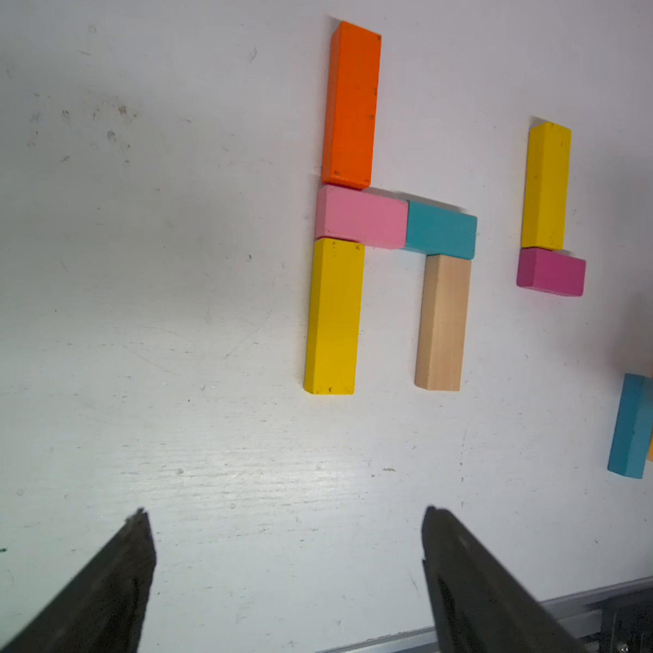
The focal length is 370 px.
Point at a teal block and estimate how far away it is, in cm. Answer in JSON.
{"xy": [439, 229], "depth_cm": 24.7}
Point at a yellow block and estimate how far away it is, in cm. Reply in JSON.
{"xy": [338, 266], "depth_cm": 22.3}
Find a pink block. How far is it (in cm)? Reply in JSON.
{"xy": [356, 216], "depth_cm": 22.5}
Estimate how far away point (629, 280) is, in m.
0.342
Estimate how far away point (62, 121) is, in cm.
18.3
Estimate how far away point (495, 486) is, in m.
0.295
